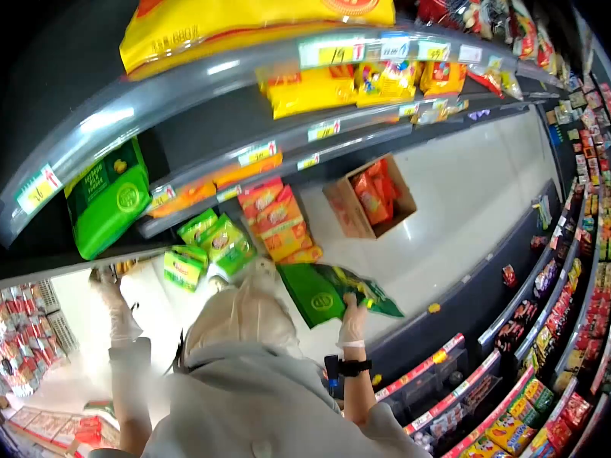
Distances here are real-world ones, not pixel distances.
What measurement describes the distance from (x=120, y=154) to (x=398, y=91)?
2.166 ft

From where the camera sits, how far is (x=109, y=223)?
1.091 feet

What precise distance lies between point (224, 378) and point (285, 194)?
0.961 m

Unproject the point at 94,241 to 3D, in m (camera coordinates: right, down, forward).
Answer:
(-0.425, 0.025, 0.333)

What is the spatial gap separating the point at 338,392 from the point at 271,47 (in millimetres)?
599

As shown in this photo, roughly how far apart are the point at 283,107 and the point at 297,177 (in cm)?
77.1

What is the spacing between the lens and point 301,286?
57.5cm

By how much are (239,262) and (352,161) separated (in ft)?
2.655

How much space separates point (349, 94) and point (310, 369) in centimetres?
55.9

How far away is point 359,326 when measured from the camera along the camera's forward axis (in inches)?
18.36

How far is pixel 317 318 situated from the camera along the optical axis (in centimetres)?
50.1

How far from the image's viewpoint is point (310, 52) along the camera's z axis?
0.201m

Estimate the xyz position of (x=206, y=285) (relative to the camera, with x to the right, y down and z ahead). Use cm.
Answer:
(-52.5, 30.5, 115.6)

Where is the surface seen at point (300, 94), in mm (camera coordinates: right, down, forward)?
(-8, -282, 437)

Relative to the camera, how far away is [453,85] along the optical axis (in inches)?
21.15

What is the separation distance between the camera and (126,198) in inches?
13.24

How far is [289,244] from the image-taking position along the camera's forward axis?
1.192 metres

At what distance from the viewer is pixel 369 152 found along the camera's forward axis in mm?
1279
